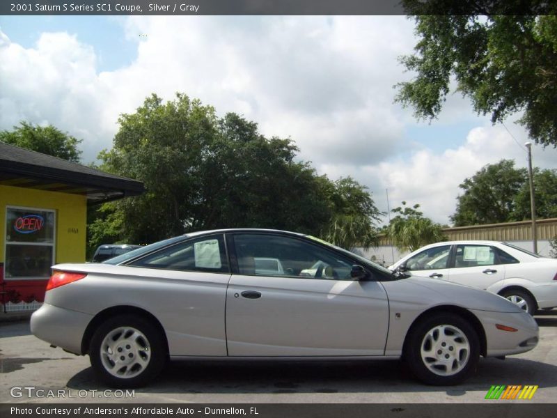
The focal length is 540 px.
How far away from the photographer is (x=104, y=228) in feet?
138

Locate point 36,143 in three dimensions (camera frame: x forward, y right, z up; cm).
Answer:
(4497, -2032, 547)

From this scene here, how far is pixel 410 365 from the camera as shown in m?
5.12

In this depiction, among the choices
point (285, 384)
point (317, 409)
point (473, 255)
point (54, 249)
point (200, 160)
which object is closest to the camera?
point (317, 409)

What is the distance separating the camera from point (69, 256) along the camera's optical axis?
14.0 metres

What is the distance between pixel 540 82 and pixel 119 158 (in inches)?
1120

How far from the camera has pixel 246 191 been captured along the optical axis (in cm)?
3575

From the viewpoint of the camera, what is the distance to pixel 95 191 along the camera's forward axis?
14.0 metres

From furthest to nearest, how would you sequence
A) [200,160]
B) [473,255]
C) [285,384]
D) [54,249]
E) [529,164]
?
[200,160] → [529,164] → [54,249] → [473,255] → [285,384]

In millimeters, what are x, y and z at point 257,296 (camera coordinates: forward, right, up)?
(5090, -202, -831)

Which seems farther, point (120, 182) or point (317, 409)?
point (120, 182)

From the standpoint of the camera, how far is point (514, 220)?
5762 cm

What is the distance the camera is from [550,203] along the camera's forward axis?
187ft

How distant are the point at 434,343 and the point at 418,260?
4923mm

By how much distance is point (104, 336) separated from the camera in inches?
197

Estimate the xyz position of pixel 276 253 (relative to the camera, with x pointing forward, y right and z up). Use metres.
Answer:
(5.43, -0.02, -0.46)

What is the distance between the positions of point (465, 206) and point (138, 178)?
4151cm

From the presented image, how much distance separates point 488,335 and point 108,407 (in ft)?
11.8

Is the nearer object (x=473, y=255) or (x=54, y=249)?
(x=473, y=255)

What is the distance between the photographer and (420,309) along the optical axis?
515 centimetres

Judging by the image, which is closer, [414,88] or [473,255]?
[473,255]

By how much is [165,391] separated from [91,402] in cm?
67

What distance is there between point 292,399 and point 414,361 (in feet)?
4.07
